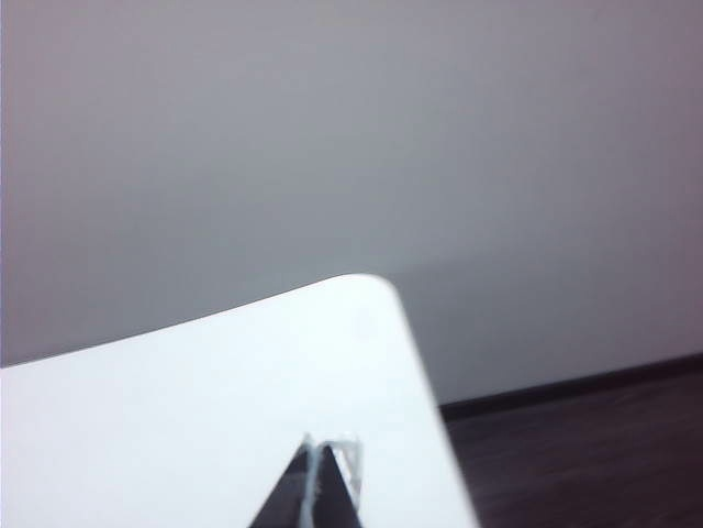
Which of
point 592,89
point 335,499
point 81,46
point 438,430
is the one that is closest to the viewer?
point 335,499

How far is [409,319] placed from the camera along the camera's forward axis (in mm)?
992

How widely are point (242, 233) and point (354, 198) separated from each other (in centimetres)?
19.6

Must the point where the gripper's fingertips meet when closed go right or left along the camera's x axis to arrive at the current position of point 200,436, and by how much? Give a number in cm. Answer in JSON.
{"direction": "left", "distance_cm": 10.8}

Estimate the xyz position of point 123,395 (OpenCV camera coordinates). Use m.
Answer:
(-0.198, 0.112, 0.425)

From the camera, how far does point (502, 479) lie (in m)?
1.067

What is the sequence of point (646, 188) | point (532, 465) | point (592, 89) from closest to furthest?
1. point (592, 89)
2. point (646, 188)
3. point (532, 465)

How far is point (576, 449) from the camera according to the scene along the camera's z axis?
1.095 meters

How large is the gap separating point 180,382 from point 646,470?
1.008 meters

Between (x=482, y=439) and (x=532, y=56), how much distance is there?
0.826 meters

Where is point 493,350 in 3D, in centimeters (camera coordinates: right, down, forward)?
(29.3, 19.0, 108.0)

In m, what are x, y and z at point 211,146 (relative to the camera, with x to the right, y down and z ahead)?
(-0.218, -0.172, 0.745)

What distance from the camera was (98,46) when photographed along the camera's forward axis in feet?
2.145

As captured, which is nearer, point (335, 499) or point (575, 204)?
point (335, 499)

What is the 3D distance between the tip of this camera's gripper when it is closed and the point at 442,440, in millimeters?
259

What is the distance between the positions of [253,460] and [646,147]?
0.808 metres

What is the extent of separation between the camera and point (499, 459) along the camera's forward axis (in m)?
1.109

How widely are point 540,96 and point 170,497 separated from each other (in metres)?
0.721

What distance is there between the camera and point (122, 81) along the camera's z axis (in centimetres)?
68.1

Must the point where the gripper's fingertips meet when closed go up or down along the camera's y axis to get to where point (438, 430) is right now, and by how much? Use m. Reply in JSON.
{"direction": "down", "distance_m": 0.077}

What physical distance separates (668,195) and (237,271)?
0.776 m

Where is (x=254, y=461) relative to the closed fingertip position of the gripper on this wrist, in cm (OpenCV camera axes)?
(-6.3, 10.0, 25.0)

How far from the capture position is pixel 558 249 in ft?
3.072

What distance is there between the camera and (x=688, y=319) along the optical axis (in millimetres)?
1089

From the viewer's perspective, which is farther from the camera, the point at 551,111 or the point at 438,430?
the point at 551,111

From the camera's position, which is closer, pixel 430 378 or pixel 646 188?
pixel 646 188

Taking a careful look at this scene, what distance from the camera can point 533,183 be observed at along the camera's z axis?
84.9 cm
